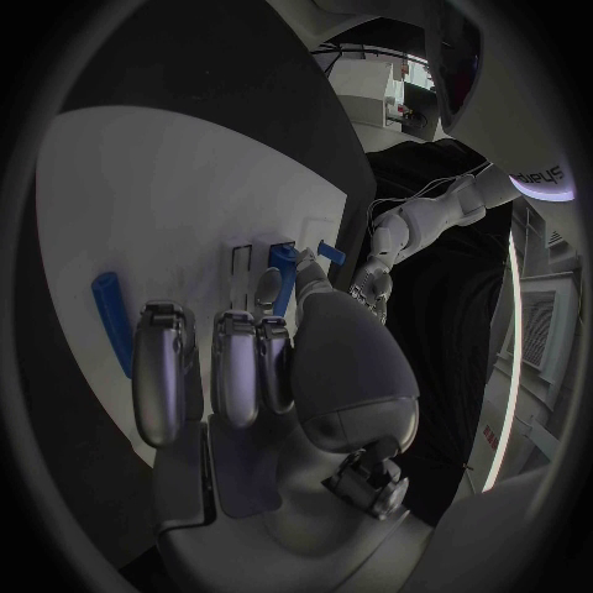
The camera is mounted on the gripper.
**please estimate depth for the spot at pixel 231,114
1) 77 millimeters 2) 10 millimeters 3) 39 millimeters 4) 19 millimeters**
1) 77 millimeters

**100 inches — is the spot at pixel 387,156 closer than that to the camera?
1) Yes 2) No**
1) Yes

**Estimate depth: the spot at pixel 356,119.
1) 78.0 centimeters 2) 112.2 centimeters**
2) 112.2 centimeters

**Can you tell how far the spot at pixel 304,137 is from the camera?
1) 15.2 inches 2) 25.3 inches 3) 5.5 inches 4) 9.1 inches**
3) 5.5 inches

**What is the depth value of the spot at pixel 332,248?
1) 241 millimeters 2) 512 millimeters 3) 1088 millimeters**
1) 241 millimeters

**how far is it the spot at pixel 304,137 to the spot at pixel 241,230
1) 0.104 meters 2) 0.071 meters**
1) 0.104 meters

